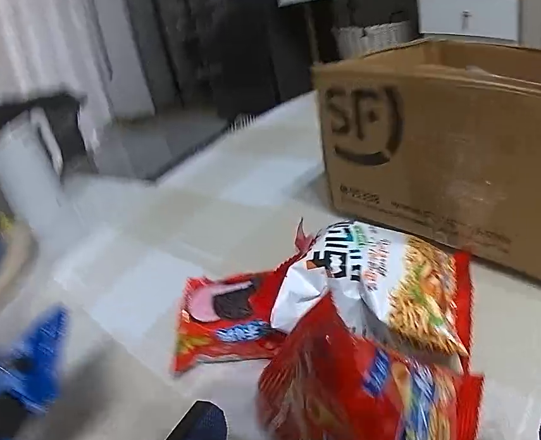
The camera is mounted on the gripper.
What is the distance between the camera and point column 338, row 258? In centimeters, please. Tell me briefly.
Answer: The depth of point column 338, row 258 is 17 cm.
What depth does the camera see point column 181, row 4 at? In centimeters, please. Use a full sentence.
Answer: Point column 181, row 4 appears at a camera distance of 222 cm.
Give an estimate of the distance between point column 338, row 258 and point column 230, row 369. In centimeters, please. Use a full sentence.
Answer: A straight line from point column 338, row 258 to point column 230, row 369 would be 9 cm long.
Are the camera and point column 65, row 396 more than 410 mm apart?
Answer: Nope.
